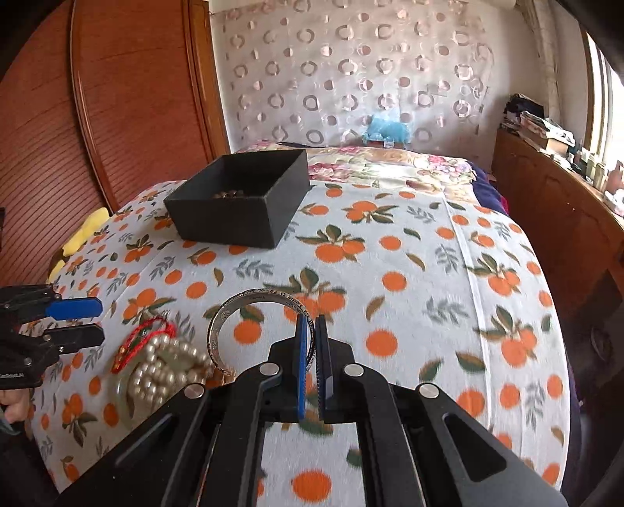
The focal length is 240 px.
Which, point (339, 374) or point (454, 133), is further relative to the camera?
point (454, 133)

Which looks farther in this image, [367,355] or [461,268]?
[461,268]

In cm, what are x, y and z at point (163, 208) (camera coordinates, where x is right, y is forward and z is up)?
(-23.9, 33.2, 8.8)

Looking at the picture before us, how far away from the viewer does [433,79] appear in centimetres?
126.1

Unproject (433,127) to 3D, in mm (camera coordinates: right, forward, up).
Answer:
(992, 1527, 1092)

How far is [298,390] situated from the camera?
2.83 inches

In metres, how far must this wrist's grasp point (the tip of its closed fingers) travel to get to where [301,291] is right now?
0.061

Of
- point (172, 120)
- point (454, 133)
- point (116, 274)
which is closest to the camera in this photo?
point (116, 274)

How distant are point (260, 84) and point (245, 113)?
0.326 metres

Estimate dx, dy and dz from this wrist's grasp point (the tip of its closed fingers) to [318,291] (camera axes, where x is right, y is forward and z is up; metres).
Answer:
(0.005, 0.057, 0.015)

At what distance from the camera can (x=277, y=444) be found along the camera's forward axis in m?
0.106

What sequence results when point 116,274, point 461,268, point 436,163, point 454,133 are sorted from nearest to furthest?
point 461,268 → point 116,274 → point 436,163 → point 454,133

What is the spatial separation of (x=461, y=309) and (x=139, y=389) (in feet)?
0.799

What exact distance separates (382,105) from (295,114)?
744 millimetres

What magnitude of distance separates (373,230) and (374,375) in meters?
0.179

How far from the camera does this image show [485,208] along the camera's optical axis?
0.252m

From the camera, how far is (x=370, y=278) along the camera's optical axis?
0.190 metres

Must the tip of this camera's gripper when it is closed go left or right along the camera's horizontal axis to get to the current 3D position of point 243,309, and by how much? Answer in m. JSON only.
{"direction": "left", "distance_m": 0.053}

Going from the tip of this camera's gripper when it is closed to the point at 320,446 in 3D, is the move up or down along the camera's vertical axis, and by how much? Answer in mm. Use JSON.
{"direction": "down", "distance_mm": 64}

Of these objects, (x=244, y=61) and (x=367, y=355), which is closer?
(x=367, y=355)

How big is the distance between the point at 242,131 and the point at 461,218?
2.303 meters

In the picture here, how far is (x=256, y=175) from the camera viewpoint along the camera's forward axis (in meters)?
0.302

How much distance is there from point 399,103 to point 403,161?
0.891 meters

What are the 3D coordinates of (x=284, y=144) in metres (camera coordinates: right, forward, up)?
(-0.168, 1.376, 0.742)

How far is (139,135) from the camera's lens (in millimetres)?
748

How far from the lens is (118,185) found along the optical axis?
0.716m

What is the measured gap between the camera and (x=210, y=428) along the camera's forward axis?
6.0 centimetres
